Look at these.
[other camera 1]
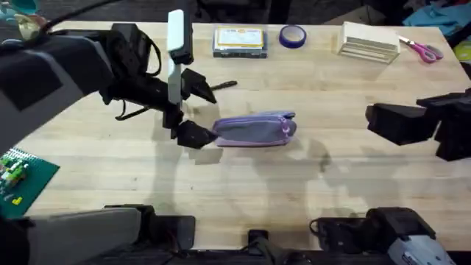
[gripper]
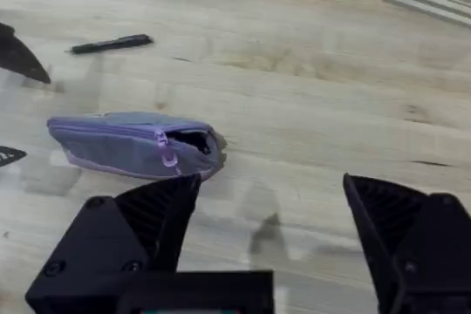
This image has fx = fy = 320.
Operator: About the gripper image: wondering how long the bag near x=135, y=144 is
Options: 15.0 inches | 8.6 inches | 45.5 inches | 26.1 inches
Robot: 8.6 inches
